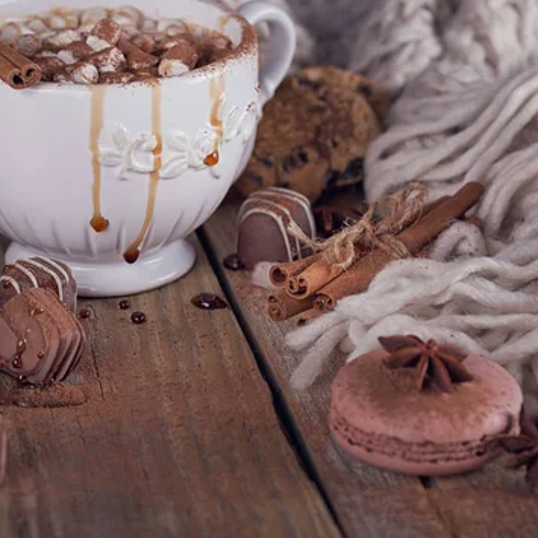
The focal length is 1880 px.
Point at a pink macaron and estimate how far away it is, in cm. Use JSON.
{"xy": [422, 416], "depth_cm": 48.3}
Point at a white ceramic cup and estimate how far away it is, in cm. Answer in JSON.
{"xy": [109, 143], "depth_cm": 54.3}
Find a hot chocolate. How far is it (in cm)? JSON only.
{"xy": [108, 46], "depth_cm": 57.4}
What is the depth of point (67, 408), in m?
0.524
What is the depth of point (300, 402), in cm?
52.9
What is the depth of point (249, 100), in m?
0.570
